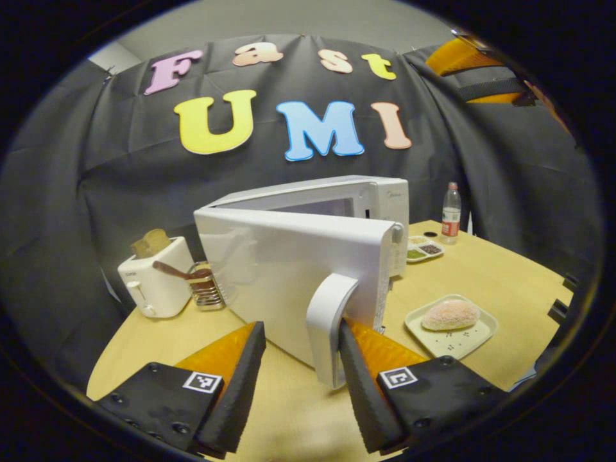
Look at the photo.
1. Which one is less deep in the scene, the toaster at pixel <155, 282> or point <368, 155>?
The toaster at pixel <155, 282>.
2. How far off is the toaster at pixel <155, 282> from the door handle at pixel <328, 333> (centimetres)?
About 44.3 centimeters.
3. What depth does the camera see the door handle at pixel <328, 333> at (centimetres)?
About 12.1 centimeters.
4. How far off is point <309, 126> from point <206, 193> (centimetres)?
About 53.0 centimeters.
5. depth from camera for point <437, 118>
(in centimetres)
About 86.5 centimeters.
